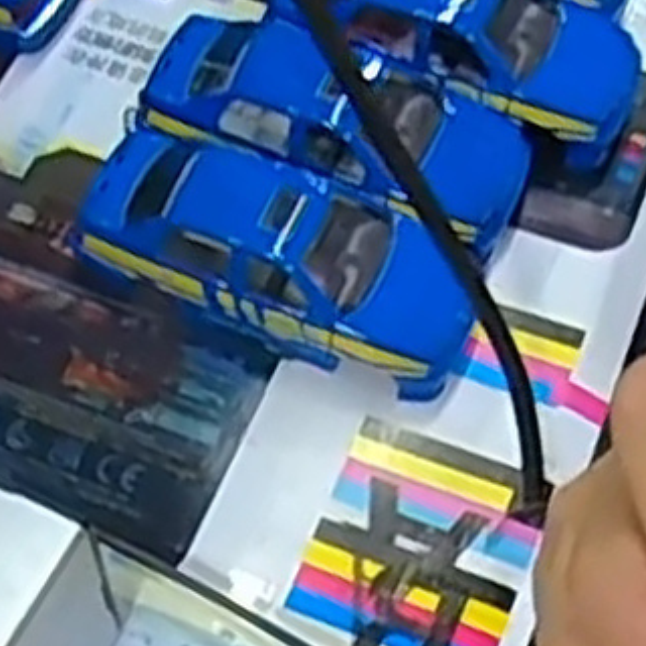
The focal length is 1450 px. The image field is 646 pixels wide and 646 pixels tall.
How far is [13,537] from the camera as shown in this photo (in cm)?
34.2

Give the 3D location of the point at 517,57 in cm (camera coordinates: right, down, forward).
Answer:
(6.5, -8.9, 49.3)

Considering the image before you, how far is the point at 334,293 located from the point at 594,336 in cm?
8.8

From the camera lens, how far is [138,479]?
0.44 metres

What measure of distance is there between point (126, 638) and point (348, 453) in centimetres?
8.8

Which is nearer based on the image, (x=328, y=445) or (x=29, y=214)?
(x=328, y=445)

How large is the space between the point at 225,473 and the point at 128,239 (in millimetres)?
80

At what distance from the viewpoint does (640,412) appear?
188mm

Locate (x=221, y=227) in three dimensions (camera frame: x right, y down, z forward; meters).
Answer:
(-0.031, -0.029, 0.444)

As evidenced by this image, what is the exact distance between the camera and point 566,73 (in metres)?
0.50

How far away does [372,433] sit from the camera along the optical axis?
0.45 metres

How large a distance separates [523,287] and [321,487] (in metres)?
0.10

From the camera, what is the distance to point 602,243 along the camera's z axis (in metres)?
0.48

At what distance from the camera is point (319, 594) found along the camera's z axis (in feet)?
1.38

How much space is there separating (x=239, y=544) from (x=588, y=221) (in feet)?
0.54

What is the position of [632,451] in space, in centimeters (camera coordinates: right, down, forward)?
(4.0, 1.7, 18.7)

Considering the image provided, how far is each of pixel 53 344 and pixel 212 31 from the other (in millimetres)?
122

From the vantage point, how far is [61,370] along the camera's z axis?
1.501ft

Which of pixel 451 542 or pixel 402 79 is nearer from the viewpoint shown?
pixel 451 542

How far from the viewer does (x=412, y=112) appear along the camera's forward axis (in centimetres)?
48.7
